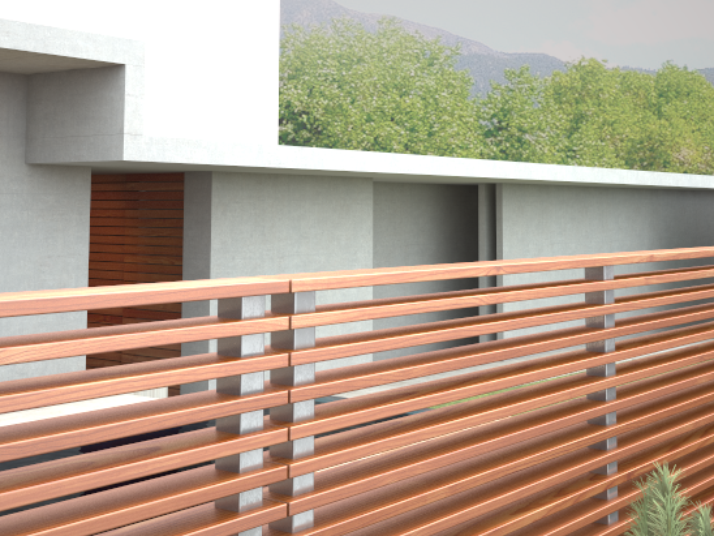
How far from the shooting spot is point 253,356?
2705 millimetres

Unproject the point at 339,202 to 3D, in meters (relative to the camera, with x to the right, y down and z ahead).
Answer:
(-0.25, -0.90, 16.02)

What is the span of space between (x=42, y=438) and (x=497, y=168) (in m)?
14.6

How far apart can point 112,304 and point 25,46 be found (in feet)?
27.0

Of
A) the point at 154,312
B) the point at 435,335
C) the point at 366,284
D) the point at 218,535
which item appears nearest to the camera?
the point at 218,535

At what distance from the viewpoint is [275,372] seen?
2.88 meters

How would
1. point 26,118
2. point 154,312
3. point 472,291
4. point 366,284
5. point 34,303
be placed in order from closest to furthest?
point 34,303 → point 366,284 → point 472,291 → point 26,118 → point 154,312

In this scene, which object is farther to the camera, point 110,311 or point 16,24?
point 110,311

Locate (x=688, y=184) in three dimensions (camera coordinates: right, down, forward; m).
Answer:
(6.43, -1.61, 22.33)

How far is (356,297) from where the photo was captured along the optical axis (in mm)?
16401

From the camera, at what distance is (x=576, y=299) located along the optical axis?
2188cm

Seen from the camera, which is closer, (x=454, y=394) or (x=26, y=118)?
(x=454, y=394)

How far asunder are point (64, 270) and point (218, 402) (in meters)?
10.1

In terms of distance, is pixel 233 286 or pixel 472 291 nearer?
pixel 233 286

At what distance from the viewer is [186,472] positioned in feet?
8.88

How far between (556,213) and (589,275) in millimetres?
17204

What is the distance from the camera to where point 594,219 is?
73.7 ft

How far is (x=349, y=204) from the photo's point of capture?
16209mm

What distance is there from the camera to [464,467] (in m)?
3.57

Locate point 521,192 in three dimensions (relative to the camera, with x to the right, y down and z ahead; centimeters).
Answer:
(288, -132, 2013)

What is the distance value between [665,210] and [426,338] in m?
23.0

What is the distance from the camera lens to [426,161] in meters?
15.0

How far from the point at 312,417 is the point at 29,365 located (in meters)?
9.70
